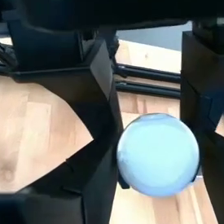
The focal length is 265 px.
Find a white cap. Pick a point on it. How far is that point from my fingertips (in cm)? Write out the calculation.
Where the fingertips would meet: pixel (162, 140), depth: about 10.9 cm
White cap: pixel (159, 155), depth: about 8.7 cm
Ahead = object depth - fingertip depth = 8.7 - 10.9 = -2.2 cm
Right of the fingertips: about -0.3 cm
Down from the fingertips: about 0.1 cm
Distance = sqrt(ahead^2 + right^2 + down^2) = sqrt((-2.2)^2 + (-0.3)^2 + 0.1^2) = 2.2 cm
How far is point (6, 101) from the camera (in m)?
0.505
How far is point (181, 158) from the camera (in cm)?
8.6
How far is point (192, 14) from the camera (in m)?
0.041
